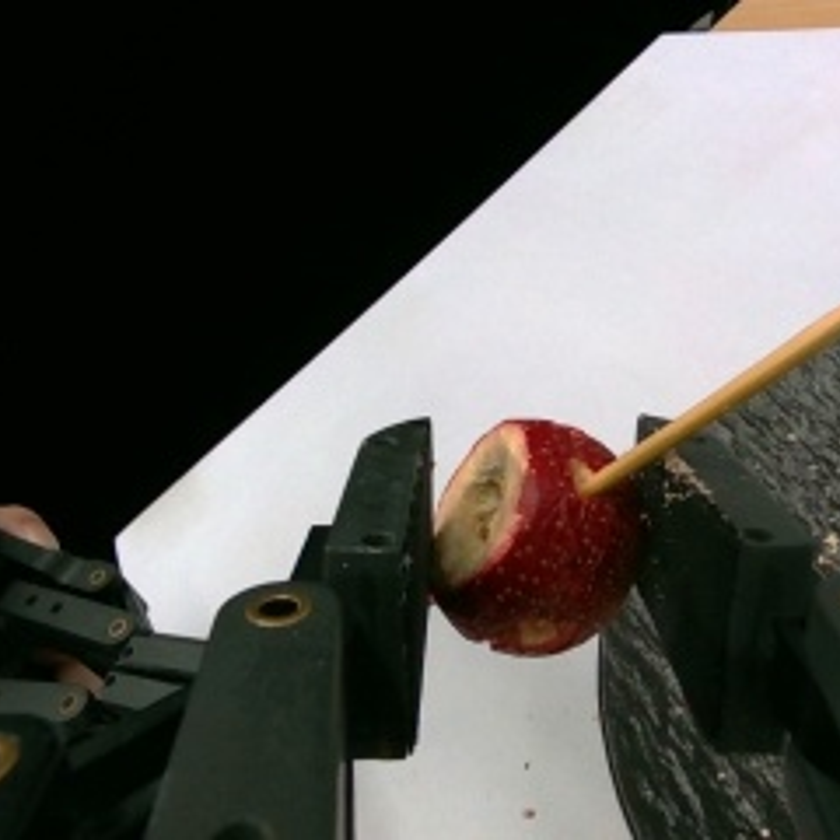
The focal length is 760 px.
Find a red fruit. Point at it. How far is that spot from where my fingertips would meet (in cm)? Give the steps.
Where the fingertips would meet: at (542, 463), depth ≈ 11.2 cm
Red fruit: at (537, 544), depth ≈ 8.7 cm
Forward = object depth - fingertip depth = 8.7 - 11.2 = -2.5 cm
Right of the fingertips ≈ -0.3 cm
Down from the fingertips ≈ 0.8 cm
Straight-line distance = √(forward² + right² + down²) = √((-2.5)² + (-0.3)² + 0.8²) = 2.6 cm
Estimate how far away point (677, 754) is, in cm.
19.9
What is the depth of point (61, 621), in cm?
20.7
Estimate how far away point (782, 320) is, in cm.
30.0
